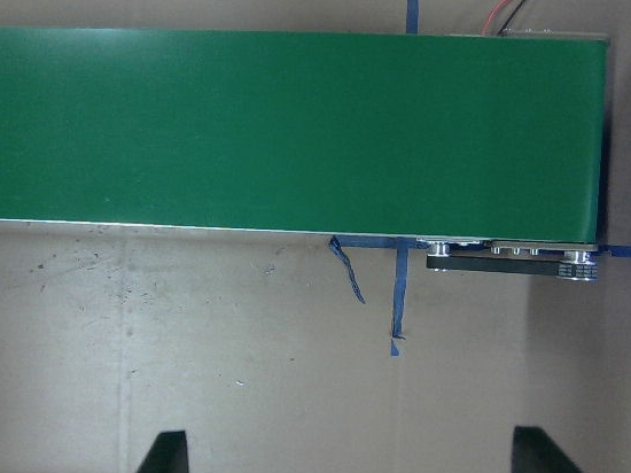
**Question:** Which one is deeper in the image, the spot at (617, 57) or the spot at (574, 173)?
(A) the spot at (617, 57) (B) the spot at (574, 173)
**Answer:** (A)

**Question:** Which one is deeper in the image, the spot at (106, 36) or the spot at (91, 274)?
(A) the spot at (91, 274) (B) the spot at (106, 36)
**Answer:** (A)

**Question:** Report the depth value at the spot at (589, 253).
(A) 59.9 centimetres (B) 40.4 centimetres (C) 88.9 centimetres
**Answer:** (B)

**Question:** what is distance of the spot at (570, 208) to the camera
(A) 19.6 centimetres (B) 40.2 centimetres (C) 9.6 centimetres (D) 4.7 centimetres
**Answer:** (B)

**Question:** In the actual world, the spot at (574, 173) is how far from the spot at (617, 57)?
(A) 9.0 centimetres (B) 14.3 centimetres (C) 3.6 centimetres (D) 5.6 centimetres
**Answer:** (B)

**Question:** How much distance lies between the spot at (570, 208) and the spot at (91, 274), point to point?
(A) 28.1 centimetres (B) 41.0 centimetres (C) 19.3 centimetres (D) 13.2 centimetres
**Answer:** (B)

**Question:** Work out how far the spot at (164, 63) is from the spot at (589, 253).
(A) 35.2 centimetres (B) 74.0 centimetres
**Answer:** (A)

